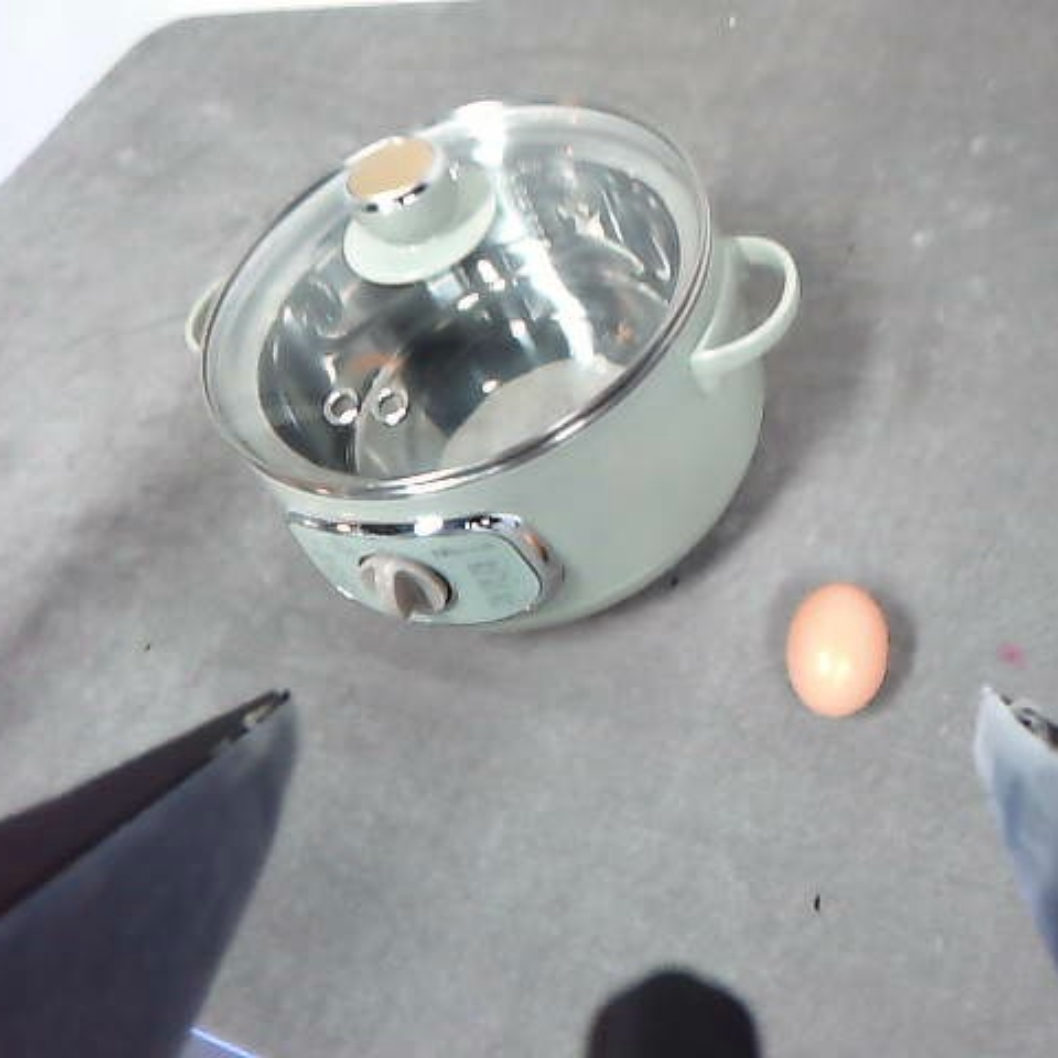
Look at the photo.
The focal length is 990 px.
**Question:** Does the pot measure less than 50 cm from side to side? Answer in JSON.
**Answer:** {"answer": true}

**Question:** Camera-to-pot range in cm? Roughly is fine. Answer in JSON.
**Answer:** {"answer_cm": 41}

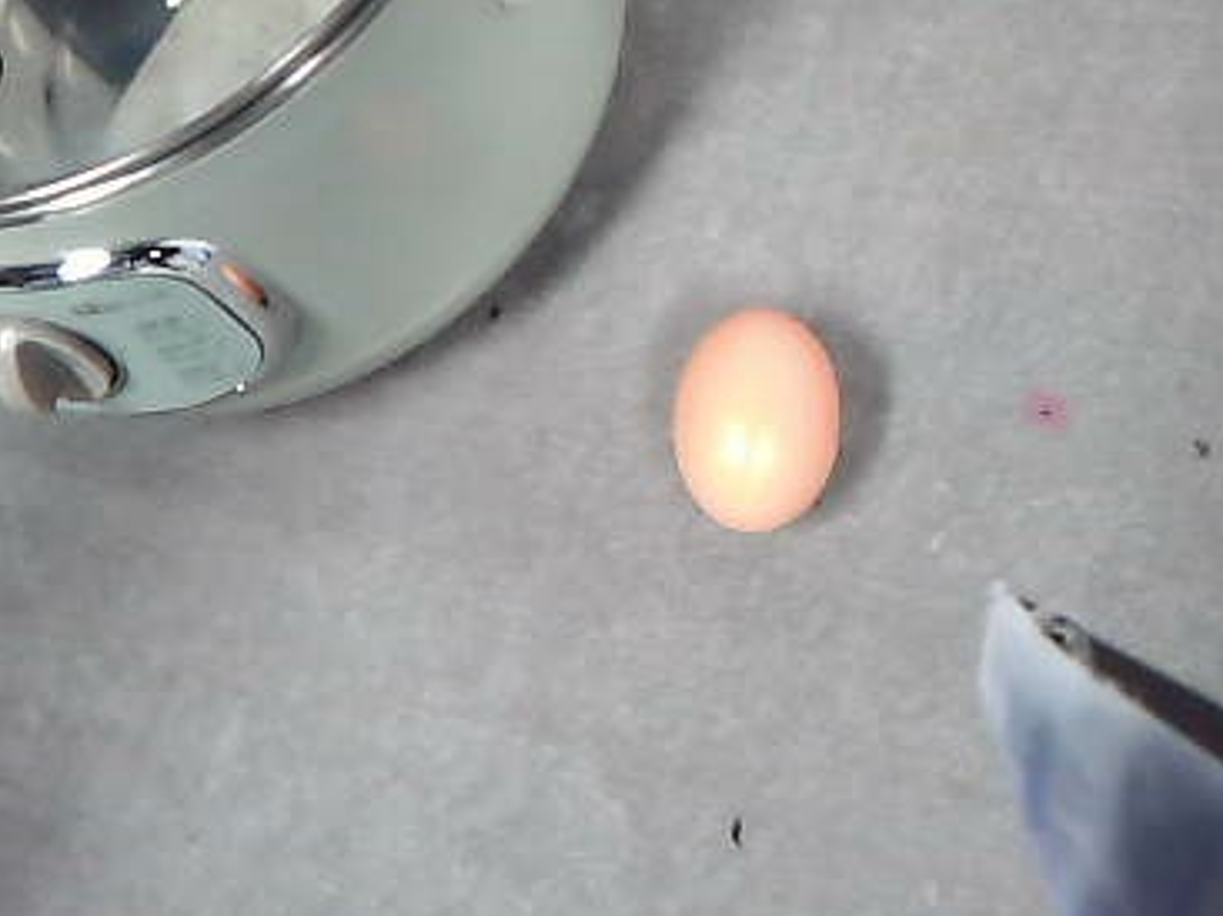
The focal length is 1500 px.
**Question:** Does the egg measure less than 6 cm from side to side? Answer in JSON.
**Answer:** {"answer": true}

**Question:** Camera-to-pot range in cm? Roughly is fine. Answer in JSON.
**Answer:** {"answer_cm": 50}

